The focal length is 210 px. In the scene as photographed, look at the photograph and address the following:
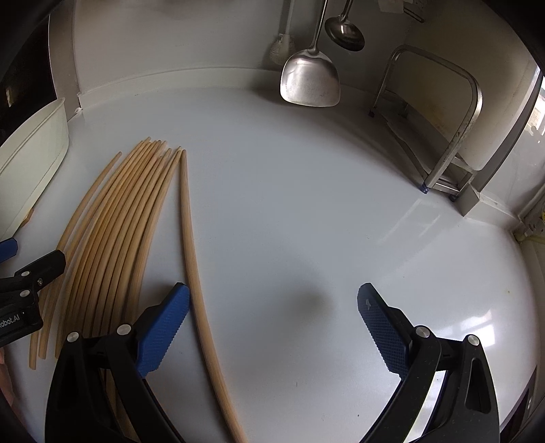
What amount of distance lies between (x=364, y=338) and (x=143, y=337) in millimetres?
124

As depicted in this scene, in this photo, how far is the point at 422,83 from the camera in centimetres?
19.2

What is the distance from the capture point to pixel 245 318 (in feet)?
0.375

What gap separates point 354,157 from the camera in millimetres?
225

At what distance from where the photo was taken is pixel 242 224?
0.493 feet

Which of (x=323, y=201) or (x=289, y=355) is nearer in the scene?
(x=289, y=355)

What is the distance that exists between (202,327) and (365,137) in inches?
12.06

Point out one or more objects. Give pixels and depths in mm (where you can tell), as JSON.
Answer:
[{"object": "white brush", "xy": [282, 44]}, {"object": "steel spatula", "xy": [310, 78], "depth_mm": 244}, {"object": "metal rack", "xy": [452, 136]}, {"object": "ladle", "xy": [344, 30]}]

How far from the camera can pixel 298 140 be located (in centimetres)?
22.6

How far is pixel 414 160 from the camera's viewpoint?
0.733ft

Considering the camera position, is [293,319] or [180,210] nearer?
[293,319]

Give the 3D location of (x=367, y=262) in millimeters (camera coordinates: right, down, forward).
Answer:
(71, 22, 146)

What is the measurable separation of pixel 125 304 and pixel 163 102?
1.061ft

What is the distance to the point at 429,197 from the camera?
0.695 ft

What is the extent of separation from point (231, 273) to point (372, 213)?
0.134 m

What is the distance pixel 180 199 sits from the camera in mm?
156

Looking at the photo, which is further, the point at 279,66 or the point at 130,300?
the point at 279,66

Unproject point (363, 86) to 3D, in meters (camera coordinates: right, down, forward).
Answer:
(0.175, -0.284, 0.306)
